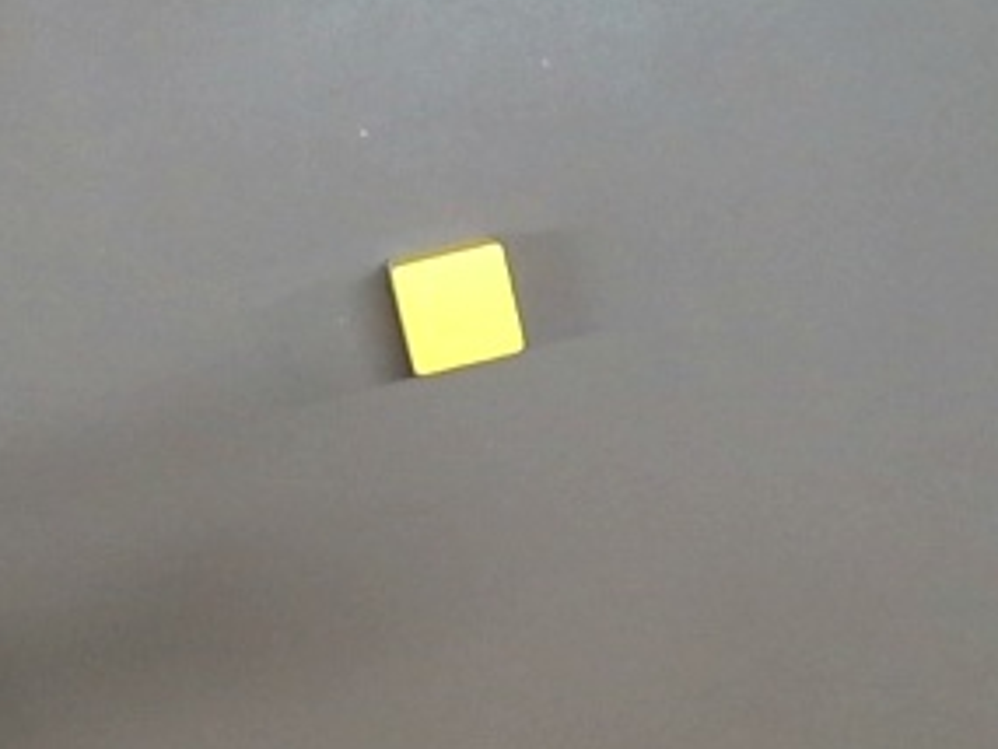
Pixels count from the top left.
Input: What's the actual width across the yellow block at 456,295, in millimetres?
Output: 51 mm
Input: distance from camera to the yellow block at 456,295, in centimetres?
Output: 60.7 cm
